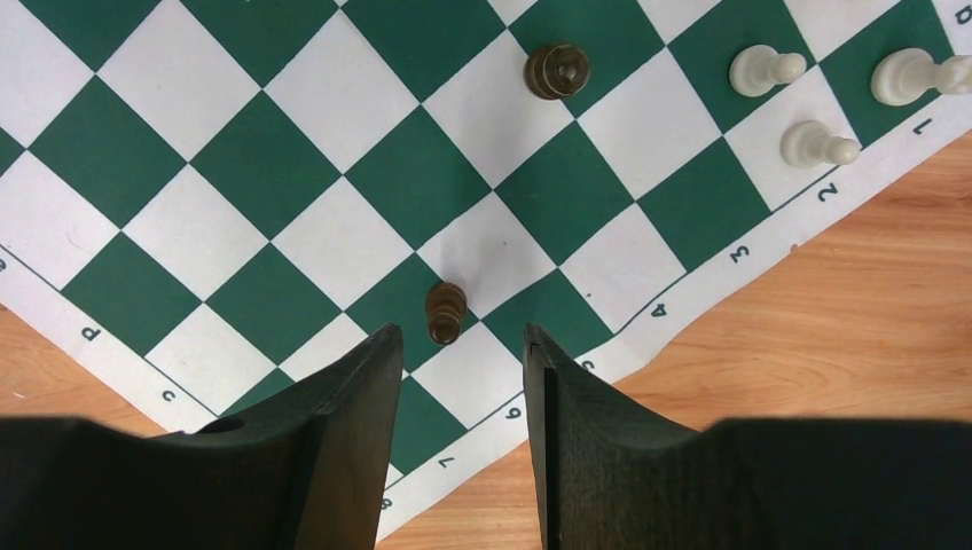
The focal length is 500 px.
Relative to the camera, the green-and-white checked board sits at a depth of seventeen centimetres.
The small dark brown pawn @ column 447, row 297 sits eighteen centimetres from the camera.
